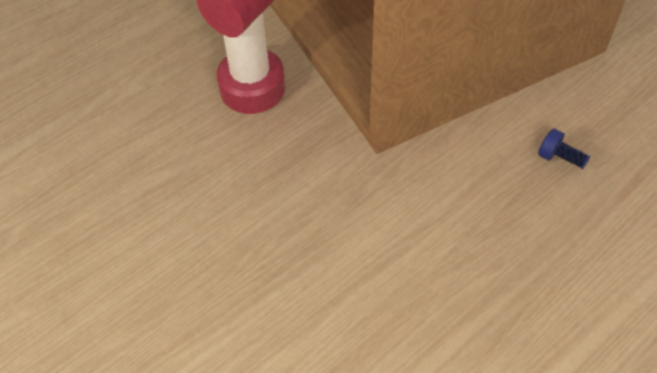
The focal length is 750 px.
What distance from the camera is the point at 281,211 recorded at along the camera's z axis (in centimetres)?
70.7

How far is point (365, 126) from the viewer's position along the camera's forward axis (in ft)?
2.438

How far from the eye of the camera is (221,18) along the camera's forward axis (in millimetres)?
672

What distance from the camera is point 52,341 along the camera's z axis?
2.096 feet

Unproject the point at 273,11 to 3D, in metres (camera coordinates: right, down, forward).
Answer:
(-0.064, -0.203, 0.861)

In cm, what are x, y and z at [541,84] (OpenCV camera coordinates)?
(22.2, -10.6, 78.9)

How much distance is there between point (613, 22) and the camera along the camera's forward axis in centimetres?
77.4

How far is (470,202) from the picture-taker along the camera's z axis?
2.326ft

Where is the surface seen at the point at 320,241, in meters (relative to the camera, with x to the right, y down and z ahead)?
(-0.008, 0.050, 0.688)

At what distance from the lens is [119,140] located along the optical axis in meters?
0.758

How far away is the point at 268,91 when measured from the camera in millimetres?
750

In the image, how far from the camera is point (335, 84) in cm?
77.5
